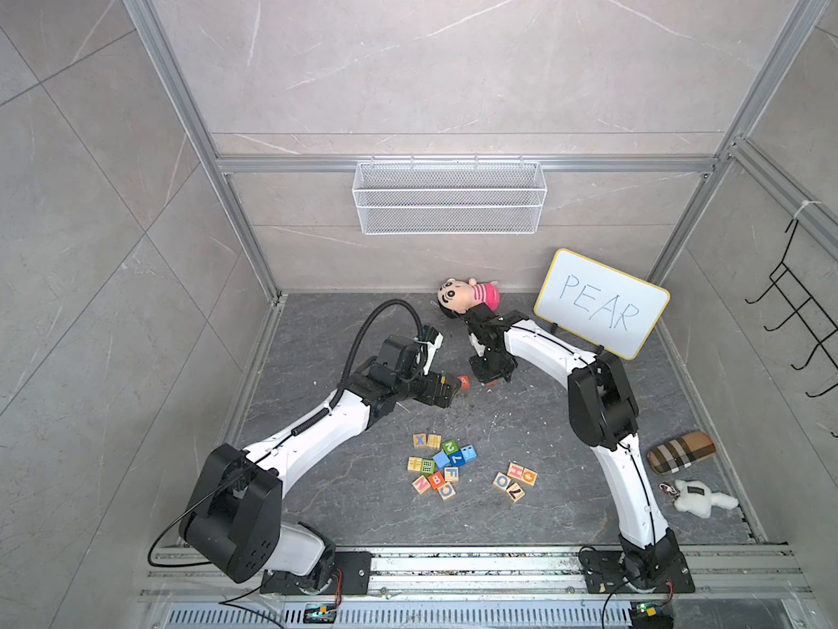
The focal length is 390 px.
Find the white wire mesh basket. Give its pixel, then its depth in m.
(386, 205), 0.955 m
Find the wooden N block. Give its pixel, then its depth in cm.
(422, 484), 84.9 cm
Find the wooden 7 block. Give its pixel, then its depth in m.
(515, 492), 0.838 m
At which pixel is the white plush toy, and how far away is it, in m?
(695, 499), 0.812 m
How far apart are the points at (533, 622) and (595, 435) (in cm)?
39.0
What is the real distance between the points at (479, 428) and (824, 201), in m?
0.80
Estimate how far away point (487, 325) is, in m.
0.79
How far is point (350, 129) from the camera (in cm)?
89.1
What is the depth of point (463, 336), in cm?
113.0
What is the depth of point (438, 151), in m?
0.92
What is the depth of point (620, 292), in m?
1.00
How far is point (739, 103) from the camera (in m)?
0.85
